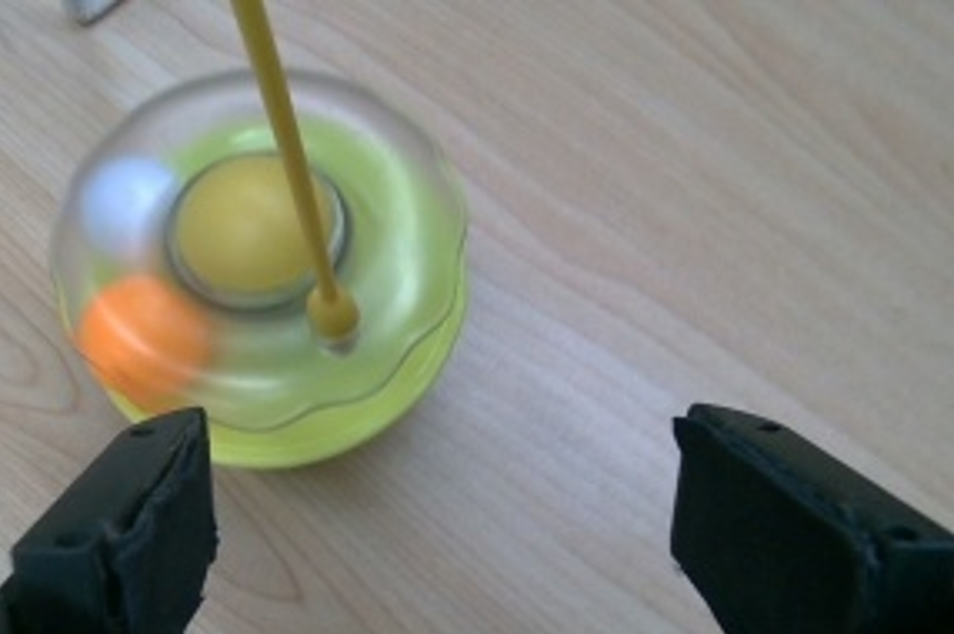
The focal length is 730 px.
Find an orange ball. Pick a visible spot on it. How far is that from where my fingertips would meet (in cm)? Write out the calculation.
Where the fingertips would meet: at (439, 442), depth ~ 11.2 cm
Orange ball: at (145, 328), depth ~ 14.2 cm
Forward = object depth - fingertip depth = 14.2 - 11.2 = 3.0 cm
Right of the fingertips ~ -5.5 cm
Down from the fingertips ~ -2.0 cm
Distance = sqrt(forward**2 + right**2 + down**2) = sqrt(3.0**2 + (-5.5)**2 + (-2.0)**2) = 6.6 cm
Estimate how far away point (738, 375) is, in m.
0.204
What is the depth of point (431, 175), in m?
0.156
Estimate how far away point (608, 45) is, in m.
0.240
